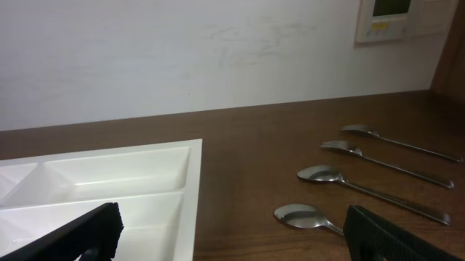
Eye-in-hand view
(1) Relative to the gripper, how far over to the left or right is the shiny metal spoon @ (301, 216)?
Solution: right 9.1 cm
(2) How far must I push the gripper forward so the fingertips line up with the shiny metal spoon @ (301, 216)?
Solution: ~16.0 cm
